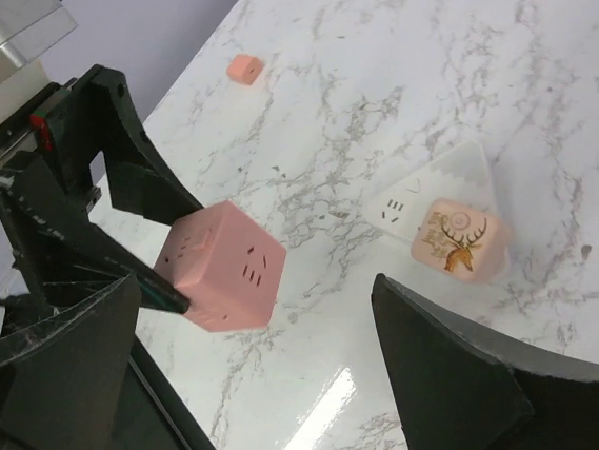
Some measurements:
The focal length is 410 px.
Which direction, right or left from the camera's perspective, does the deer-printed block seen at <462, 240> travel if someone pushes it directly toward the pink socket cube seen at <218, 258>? left
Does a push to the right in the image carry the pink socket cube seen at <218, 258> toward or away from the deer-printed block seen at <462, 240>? toward
